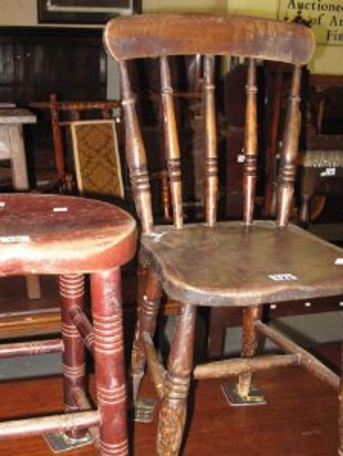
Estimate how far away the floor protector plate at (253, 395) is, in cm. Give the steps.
Edges: (223, 395), (263, 395)
Real size ≈ 9.7 cm
Size in pixels = 263 - 223 = 40 px
Focal length ≈ 560 px
Distance from the camera = focal length · real size / size in pixels = 560 · 9.7 / 40 = 135.8 cm
